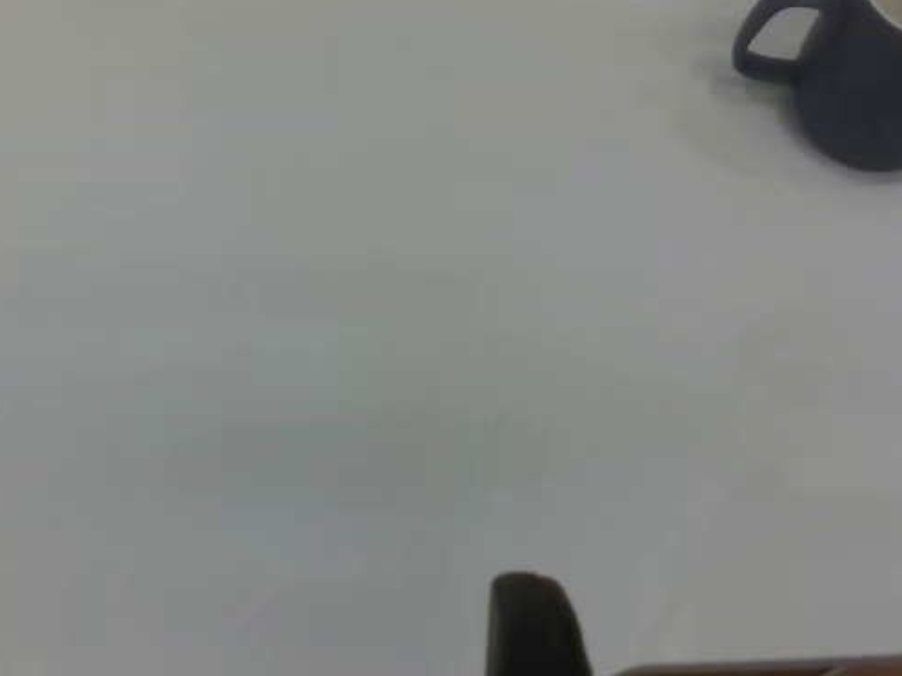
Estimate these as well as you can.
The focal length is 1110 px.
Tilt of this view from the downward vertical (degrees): 29 degrees
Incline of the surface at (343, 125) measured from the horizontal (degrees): 0 degrees
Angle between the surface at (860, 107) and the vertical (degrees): 6 degrees
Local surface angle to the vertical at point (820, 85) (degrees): 4 degrees
